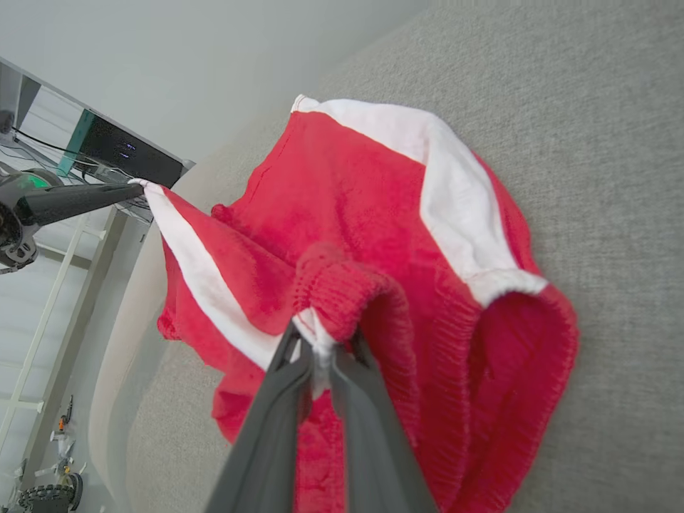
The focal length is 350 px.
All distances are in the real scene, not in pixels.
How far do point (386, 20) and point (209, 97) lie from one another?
441mm

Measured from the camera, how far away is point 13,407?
184.0 cm

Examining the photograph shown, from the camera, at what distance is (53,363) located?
1.996m

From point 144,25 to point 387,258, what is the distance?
745 millimetres

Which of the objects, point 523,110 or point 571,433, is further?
point 523,110

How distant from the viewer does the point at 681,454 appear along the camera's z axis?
0.100m

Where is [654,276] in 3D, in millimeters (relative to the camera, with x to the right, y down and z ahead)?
(106, 7, 123)

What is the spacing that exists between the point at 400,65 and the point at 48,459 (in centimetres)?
269.9

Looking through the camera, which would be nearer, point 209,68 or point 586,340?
point 586,340

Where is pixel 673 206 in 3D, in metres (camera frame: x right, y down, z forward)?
(0.116, -0.018, 0.128)

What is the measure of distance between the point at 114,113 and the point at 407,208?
3.381 feet

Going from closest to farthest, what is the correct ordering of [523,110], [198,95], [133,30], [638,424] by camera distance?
[638,424] < [523,110] < [133,30] < [198,95]

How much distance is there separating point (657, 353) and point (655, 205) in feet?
0.177

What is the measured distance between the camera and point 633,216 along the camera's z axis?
0.442 ft

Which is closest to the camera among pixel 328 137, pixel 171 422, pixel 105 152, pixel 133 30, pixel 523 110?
pixel 523 110

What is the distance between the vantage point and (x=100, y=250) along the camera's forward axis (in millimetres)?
2195

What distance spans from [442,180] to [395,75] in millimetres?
148

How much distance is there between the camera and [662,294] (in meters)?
0.119

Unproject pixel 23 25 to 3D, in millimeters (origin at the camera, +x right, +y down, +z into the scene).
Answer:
(-655, -481, 686)

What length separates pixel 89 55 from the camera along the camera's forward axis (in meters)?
0.742

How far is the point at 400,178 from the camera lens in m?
0.206

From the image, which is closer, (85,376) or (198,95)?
(198,95)

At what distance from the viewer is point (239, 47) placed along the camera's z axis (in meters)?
0.664
